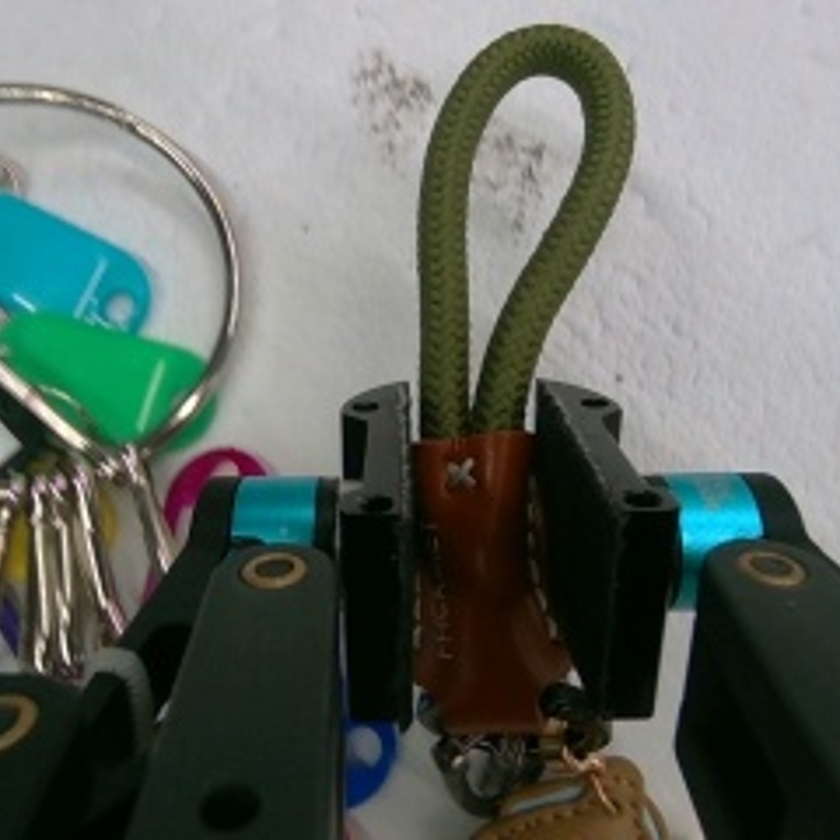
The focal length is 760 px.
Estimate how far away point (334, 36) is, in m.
0.171
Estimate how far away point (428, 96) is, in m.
0.165
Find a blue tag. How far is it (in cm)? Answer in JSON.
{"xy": [43, 267], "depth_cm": 15.6}
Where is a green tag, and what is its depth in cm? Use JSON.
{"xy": [113, 376], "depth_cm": 14.8}
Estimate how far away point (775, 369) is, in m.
0.144
